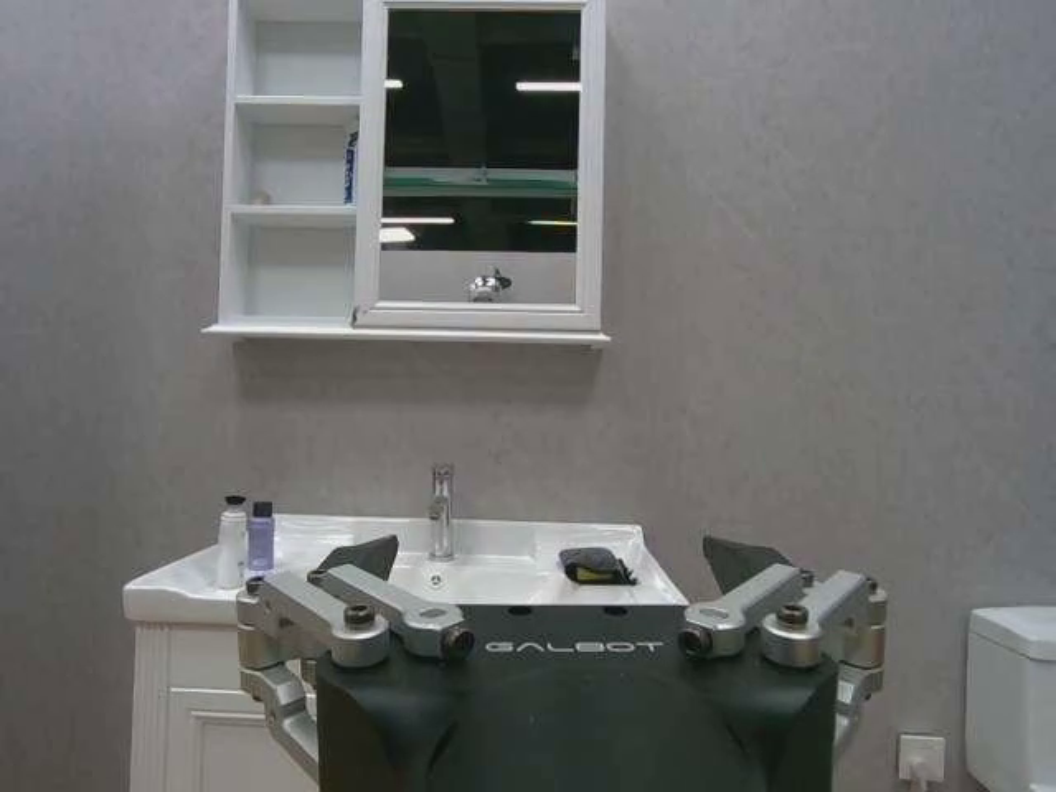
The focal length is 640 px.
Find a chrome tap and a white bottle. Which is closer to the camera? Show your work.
Chrome tap: pixel (441, 551), depth: about 124.7 cm
White bottle: pixel (233, 520), depth: about 100.1 cm
Compare the depths: 100.1 < 124.7
Closer to the camera: white bottle
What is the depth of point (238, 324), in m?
1.253
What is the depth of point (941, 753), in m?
1.264
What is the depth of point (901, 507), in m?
1.292
